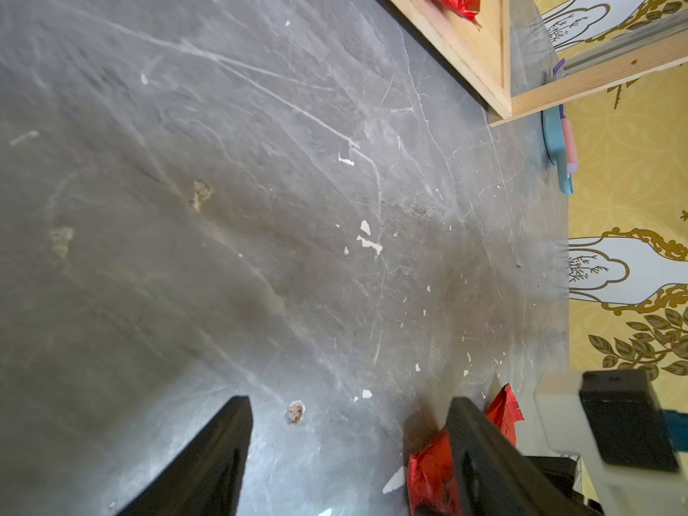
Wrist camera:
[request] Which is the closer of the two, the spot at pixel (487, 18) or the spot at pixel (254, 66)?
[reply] spot at pixel (254, 66)
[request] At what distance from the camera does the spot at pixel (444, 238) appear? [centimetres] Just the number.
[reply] 24.7
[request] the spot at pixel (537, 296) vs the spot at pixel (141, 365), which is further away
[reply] spot at pixel (537, 296)
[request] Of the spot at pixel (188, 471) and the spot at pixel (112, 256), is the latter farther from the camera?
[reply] Yes
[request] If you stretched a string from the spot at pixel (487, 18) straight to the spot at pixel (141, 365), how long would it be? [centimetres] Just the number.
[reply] 37.1
